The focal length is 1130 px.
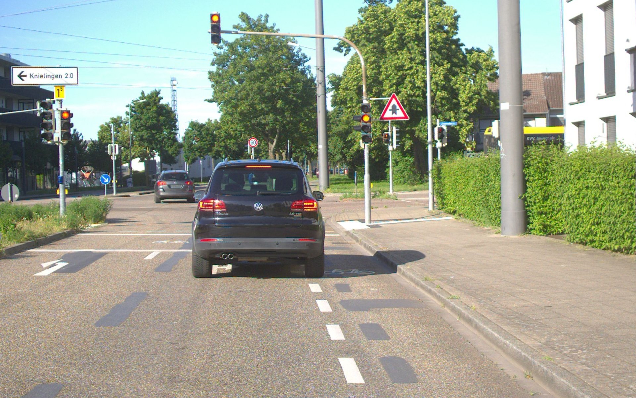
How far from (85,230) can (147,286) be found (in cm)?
1303

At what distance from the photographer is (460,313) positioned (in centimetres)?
1180

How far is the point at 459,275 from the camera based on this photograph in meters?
15.1

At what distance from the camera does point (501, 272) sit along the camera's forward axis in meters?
15.2

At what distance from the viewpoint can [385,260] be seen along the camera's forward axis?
19.6 metres

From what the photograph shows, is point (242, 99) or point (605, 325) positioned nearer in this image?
point (605, 325)

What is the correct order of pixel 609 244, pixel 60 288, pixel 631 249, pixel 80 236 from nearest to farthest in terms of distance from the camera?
pixel 60 288 < pixel 631 249 < pixel 609 244 < pixel 80 236

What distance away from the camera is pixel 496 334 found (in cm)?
994

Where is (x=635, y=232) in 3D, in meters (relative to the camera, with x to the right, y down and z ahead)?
(4.70, 0.55, 16.67)

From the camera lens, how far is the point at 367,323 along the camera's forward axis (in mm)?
11357

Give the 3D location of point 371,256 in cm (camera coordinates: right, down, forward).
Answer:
(100, 110, 2054)

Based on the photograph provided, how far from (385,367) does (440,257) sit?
9.50 metres

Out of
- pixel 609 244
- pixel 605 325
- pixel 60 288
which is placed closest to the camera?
pixel 605 325

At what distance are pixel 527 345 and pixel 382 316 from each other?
109 inches

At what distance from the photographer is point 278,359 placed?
359 inches

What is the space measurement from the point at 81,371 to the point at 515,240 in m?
14.1

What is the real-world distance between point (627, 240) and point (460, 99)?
4366cm

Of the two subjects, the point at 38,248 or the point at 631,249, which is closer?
the point at 631,249

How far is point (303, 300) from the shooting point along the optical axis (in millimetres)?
13118

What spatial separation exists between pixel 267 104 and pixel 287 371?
234ft

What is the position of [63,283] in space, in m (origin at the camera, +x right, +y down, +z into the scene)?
(-3.38, 1.17, 15.20)

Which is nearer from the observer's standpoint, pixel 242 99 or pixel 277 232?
pixel 277 232

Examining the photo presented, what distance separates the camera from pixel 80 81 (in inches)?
1203
